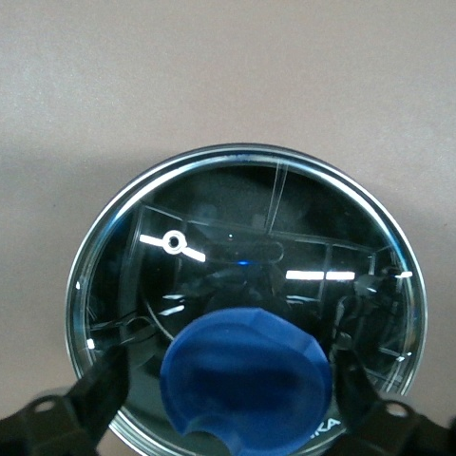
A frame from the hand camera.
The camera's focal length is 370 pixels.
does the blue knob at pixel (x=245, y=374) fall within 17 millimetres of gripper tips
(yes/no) no
